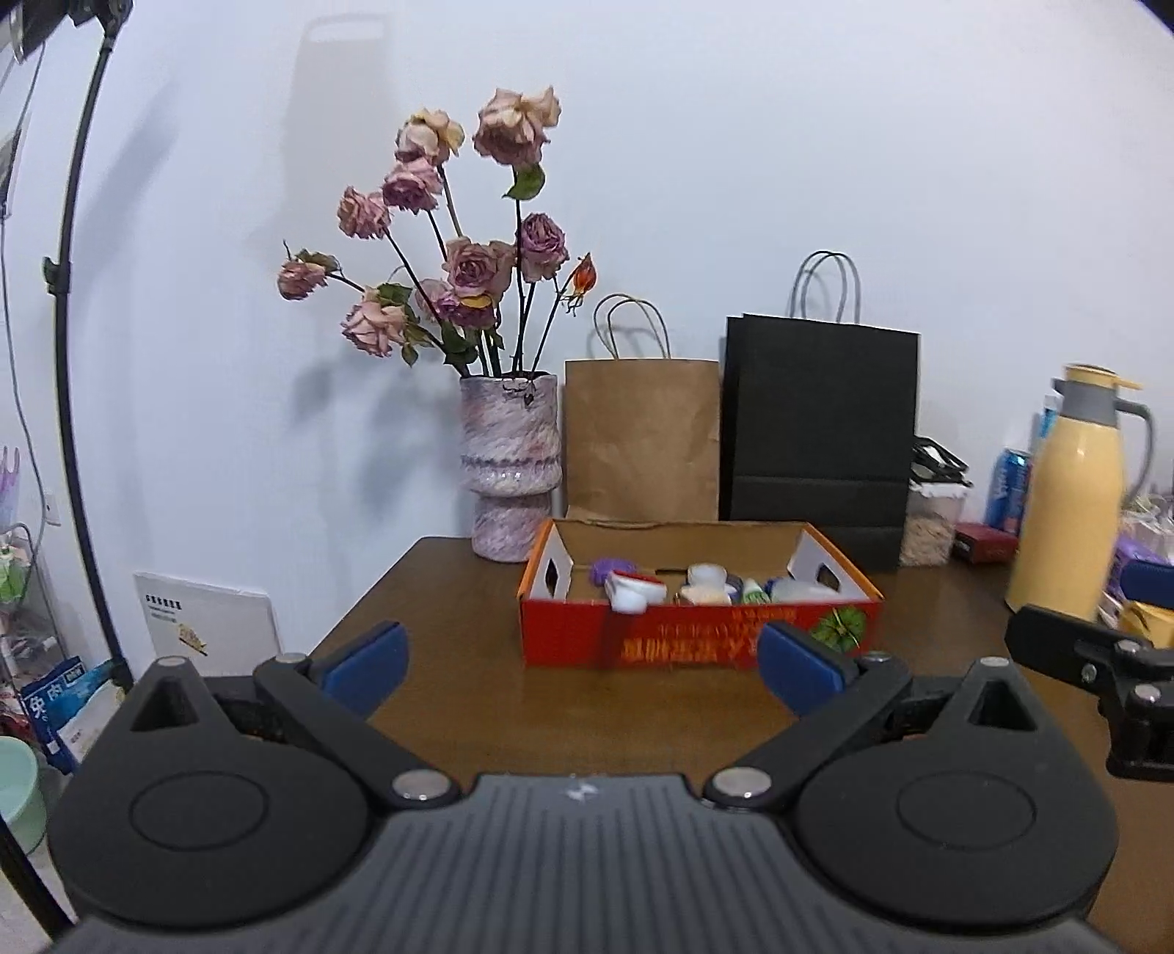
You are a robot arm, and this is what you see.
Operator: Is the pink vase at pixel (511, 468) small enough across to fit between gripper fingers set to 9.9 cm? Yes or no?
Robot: no
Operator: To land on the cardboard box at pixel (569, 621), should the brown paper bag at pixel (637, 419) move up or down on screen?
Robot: down
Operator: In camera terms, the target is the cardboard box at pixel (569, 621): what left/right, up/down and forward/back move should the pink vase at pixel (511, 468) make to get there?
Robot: right: 7.5 cm, down: 13.6 cm, back: 20.8 cm
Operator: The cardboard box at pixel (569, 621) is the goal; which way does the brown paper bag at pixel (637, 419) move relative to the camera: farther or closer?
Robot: closer
